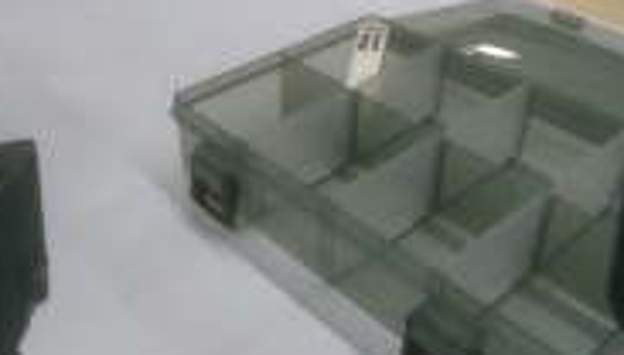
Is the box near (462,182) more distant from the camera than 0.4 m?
no
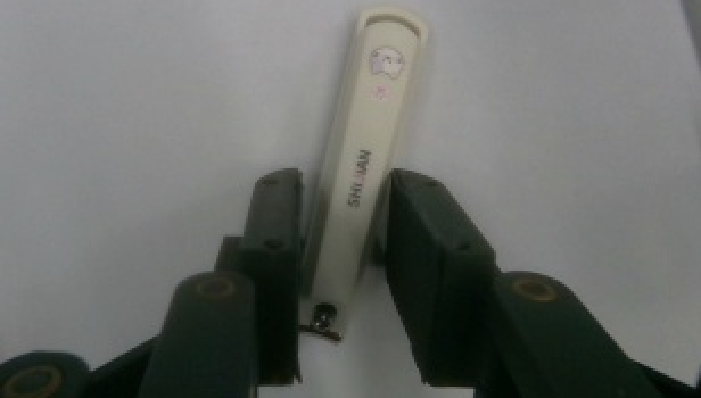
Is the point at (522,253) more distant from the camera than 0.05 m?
yes
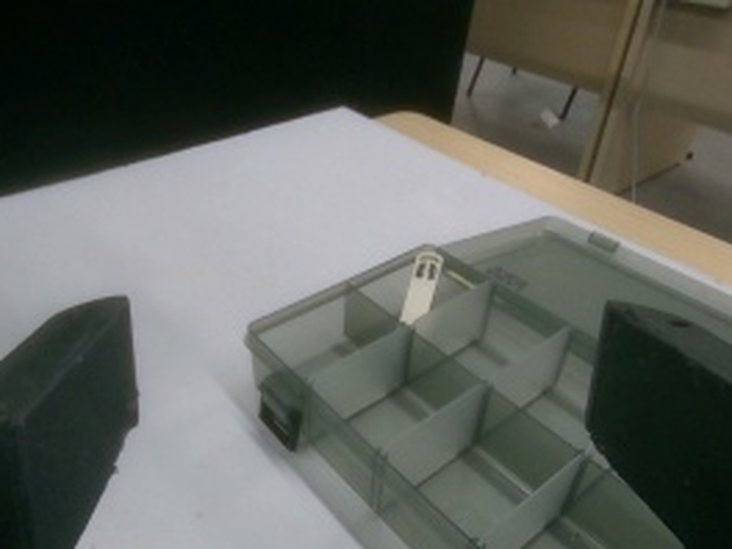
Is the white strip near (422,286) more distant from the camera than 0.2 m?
yes
